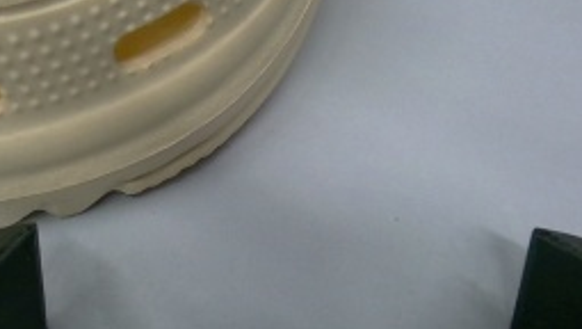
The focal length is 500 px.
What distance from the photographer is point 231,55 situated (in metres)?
0.101

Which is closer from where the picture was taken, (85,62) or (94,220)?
(85,62)

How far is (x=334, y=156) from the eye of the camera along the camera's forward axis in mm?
124

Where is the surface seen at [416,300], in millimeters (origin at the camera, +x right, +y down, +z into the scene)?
(27, 29, 108)

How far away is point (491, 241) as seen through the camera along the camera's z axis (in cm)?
11.8

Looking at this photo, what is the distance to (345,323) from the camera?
0.104 meters

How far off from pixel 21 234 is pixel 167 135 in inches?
1.41

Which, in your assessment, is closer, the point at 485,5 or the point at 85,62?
the point at 85,62

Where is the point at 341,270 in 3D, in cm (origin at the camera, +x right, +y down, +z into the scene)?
(1.1, 2.3, 11.0)

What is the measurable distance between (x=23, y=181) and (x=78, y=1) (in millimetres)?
37

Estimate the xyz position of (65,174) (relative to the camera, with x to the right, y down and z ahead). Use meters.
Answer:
(-0.045, 0.002, 0.094)

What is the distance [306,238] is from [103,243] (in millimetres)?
46

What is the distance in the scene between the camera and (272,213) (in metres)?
0.115

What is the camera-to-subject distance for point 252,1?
0.100 meters

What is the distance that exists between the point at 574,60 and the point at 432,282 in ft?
0.262

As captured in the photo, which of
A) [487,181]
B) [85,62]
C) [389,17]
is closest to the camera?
[85,62]

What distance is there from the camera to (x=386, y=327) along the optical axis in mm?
105

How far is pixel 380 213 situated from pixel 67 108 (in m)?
0.072

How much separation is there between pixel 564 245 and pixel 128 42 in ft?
0.256

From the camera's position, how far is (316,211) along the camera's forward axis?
0.381 feet

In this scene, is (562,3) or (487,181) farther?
(562,3)

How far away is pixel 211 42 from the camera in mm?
96

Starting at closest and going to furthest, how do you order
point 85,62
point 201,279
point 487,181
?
1. point 85,62
2. point 201,279
3. point 487,181
